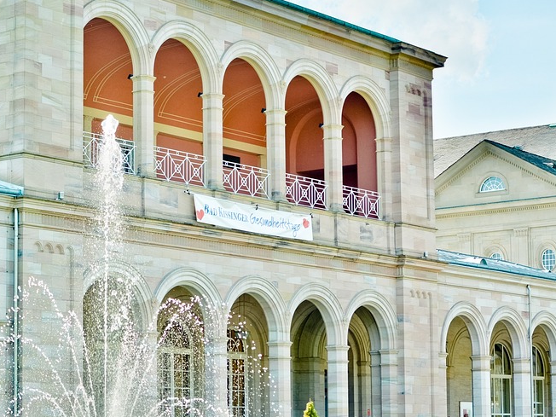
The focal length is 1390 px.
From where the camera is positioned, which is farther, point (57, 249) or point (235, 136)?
point (235, 136)

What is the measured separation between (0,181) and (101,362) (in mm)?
4375

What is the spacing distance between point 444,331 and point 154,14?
1269cm

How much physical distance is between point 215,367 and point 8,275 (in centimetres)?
585

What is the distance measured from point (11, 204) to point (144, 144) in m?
4.18

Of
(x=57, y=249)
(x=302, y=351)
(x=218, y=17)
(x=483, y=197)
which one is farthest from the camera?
(x=483, y=197)

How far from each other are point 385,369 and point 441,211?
91.0ft

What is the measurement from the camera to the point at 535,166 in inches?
2394

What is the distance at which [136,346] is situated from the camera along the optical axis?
96.5 ft

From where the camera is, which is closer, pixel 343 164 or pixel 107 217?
pixel 107 217

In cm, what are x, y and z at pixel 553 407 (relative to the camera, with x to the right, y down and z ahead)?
(872, 630, 4386)

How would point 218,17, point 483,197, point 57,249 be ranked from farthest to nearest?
point 483,197, point 218,17, point 57,249

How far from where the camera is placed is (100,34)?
3299 cm

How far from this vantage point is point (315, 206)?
117 feet

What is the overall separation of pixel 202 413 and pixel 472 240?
103 feet

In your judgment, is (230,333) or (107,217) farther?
(230,333)

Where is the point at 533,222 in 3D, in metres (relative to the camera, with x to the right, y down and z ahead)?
(11.14, 0.63, 60.54)

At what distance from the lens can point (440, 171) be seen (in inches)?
2640

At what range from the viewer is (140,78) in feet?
100.0

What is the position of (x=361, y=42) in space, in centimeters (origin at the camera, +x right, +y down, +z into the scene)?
(219, -437, 3664)

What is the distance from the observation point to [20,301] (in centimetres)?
2683

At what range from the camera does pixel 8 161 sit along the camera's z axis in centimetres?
2765

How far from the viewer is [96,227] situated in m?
28.6
